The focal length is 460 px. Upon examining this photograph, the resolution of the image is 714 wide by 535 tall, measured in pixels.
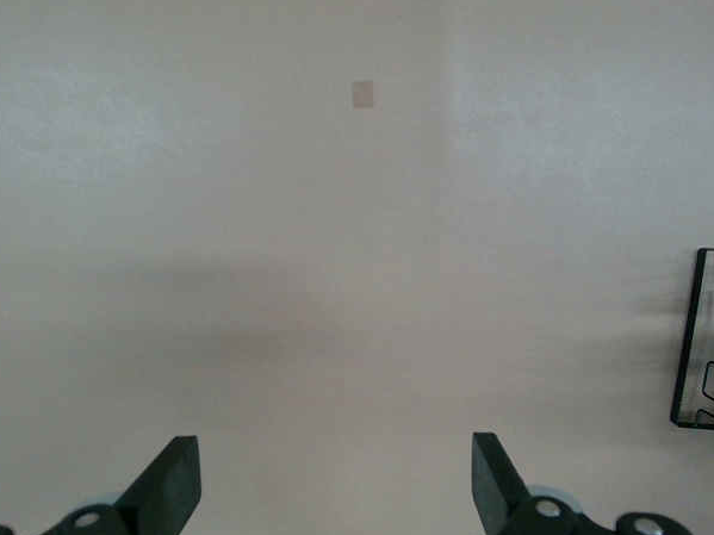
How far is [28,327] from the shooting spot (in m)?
0.59

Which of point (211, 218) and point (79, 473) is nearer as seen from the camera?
point (211, 218)

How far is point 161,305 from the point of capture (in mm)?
576

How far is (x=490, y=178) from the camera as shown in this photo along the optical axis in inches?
21.01

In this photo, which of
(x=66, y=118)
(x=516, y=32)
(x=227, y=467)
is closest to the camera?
(x=516, y=32)

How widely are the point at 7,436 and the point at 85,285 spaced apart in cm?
24.0

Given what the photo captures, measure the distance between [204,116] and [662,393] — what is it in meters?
0.65

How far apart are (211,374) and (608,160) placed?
545 mm

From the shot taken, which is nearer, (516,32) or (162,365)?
(516,32)

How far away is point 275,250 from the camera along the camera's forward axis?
1.834 ft

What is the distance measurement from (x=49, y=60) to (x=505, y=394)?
2.209 ft

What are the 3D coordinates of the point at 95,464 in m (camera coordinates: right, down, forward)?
(-0.347, 0.262, 0.617)

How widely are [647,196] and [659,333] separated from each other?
169mm

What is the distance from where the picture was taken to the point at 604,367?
565 mm

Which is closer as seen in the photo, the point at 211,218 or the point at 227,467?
the point at 211,218

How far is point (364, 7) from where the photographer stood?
1.670ft

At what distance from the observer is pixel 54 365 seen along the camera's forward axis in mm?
596

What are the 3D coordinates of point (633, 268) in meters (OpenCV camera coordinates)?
(0.332, 0.001, 0.544)

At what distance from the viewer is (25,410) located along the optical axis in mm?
608

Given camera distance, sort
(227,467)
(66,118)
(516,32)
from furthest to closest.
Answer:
(227,467) → (66,118) → (516,32)

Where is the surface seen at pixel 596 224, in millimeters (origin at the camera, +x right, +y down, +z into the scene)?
(283, -51, 537)

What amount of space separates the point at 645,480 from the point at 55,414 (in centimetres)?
77.5

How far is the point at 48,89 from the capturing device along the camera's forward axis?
1.771ft
